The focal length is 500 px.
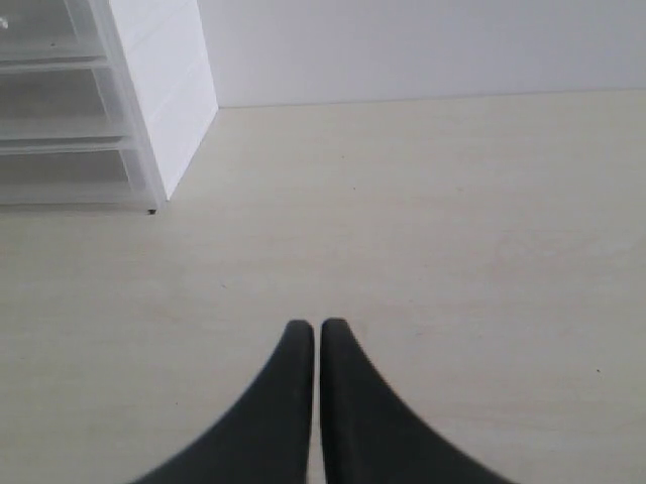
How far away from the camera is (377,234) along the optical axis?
1.418 ft

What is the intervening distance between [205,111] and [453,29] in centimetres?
32.4

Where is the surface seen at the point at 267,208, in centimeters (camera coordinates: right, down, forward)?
(-5.1, -1.3, 48.0)

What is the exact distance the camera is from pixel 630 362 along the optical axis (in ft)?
1.008

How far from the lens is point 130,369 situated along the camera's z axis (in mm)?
333

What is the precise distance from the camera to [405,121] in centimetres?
61.6

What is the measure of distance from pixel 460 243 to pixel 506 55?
326mm

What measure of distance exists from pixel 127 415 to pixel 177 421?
0.032 meters

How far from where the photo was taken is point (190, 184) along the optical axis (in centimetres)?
52.8

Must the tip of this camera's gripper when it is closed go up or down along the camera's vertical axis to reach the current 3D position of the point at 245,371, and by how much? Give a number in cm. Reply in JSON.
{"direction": "down", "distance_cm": 6.6}

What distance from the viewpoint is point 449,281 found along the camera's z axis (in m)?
0.378

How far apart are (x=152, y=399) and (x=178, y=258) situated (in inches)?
5.51

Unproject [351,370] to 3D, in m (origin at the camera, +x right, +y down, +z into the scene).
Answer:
(0.006, 0.027, 0.091)

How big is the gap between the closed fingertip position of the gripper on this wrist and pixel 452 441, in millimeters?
193

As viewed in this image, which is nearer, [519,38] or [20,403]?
[20,403]

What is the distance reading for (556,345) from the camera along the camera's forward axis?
322 mm

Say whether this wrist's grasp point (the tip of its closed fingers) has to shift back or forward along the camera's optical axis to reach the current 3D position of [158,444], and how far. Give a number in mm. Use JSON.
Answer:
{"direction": "forward", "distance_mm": 167}

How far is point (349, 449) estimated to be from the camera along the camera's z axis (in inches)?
2.68

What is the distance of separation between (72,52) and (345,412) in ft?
1.386

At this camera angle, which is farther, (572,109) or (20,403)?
(572,109)

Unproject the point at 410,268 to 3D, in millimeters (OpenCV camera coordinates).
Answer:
(70, 38, 393)

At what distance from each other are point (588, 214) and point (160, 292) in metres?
0.364

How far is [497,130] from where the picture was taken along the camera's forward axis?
575mm

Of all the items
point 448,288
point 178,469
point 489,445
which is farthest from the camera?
point 448,288

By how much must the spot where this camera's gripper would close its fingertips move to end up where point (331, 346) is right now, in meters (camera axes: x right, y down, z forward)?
(0.003, -0.006, -0.018)

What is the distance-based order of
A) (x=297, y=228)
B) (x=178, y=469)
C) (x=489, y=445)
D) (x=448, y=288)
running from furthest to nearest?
(x=297, y=228) → (x=448, y=288) → (x=489, y=445) → (x=178, y=469)
